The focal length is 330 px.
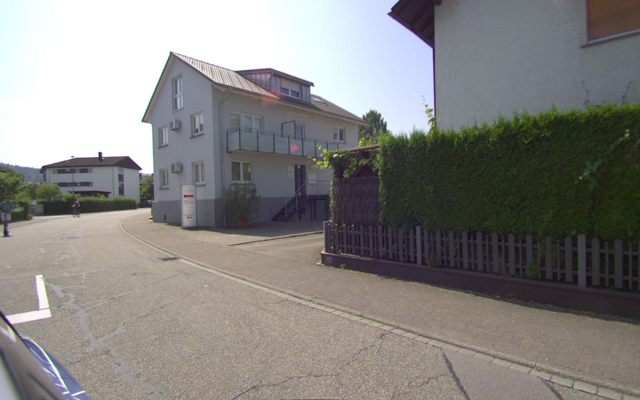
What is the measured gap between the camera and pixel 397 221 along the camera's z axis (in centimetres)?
611

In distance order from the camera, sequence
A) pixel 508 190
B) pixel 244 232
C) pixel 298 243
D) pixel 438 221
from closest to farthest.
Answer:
pixel 508 190 < pixel 438 221 < pixel 298 243 < pixel 244 232

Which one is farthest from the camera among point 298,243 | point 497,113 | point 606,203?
point 298,243

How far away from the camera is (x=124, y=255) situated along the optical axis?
33.4ft

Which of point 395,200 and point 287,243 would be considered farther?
point 287,243

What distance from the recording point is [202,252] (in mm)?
10220

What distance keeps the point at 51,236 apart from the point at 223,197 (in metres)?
8.64

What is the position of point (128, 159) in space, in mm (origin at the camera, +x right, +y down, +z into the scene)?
(-43106, -8870, 76884)

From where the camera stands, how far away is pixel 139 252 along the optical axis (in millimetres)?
10754

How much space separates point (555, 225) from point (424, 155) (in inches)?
83.4

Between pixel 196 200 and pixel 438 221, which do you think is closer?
pixel 438 221

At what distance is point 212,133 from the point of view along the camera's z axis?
58.0 feet

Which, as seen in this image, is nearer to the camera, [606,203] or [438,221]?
[606,203]

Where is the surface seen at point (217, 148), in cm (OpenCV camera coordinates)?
(-523, -260, 1779)

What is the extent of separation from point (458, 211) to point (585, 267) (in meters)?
1.72

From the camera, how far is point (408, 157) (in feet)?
19.4

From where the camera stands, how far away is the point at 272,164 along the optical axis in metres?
20.5

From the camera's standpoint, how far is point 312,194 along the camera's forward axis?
23009mm

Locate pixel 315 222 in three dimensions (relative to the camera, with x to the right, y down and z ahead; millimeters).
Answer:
(34, 1495, 22008)

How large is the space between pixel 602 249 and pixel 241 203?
1648cm

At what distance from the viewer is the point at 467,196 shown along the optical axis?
5236 millimetres

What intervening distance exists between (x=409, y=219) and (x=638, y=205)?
2.96m

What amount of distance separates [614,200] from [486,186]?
144cm
